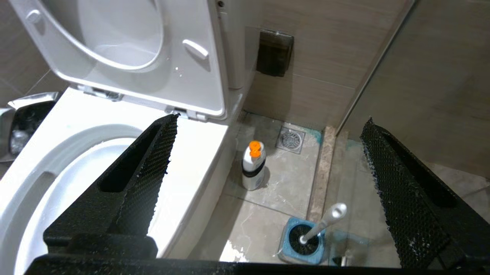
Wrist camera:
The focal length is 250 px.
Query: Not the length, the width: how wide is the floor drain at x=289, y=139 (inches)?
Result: ~3.8 in
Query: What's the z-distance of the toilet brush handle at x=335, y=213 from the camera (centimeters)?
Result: ~42.3 cm
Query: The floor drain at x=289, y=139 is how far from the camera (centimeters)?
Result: ~97.2 cm
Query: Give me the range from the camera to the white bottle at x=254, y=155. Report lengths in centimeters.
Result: ~64.4 cm
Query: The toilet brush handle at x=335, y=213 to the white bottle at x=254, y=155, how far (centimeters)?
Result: ~27.2 cm
